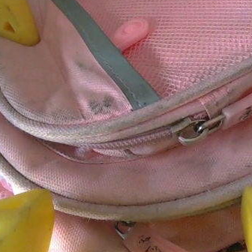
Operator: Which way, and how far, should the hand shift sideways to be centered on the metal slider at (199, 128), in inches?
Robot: 0.6 inches to the right
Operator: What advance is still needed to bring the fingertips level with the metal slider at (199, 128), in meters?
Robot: 0.006 meters
